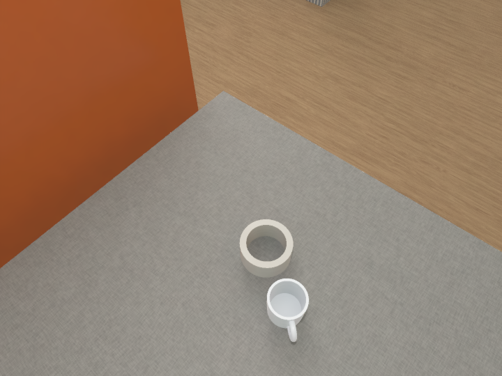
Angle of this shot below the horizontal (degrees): 56
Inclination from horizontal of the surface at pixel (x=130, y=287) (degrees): 0
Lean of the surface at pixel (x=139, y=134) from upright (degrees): 0
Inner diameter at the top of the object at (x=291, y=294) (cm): 6
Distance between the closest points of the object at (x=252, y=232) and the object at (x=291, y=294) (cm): 3
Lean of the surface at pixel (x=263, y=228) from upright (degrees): 1
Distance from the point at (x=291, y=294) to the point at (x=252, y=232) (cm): 14
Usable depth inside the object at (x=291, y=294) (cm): 6
